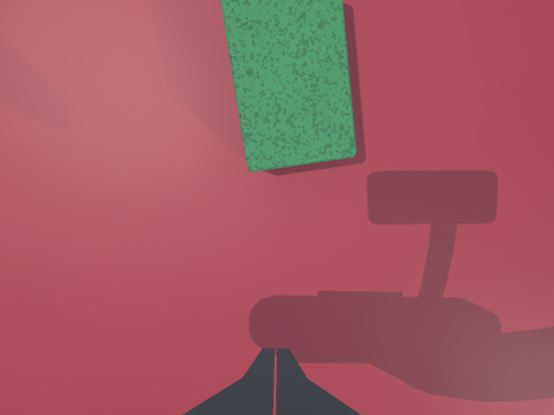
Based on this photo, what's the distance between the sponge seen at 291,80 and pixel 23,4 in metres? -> 0.161 metres
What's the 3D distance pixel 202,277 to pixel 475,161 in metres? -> 0.195 metres
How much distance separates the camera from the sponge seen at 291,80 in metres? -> 0.164 metres
